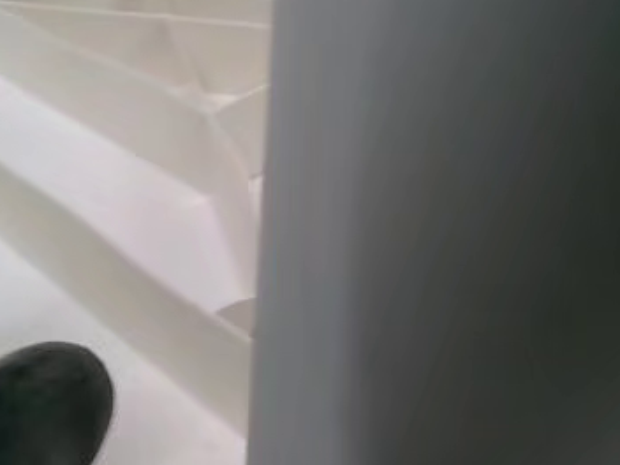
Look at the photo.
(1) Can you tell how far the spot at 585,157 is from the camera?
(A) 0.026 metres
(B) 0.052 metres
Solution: B
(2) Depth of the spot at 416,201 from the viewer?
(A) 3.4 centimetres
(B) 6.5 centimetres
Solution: B
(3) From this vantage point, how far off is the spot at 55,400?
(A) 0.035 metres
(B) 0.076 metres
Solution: B
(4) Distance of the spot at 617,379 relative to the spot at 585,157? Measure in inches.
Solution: 0.6 inches
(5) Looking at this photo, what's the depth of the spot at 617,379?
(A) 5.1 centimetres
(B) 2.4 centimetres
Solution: A
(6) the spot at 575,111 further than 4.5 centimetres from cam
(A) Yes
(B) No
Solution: A
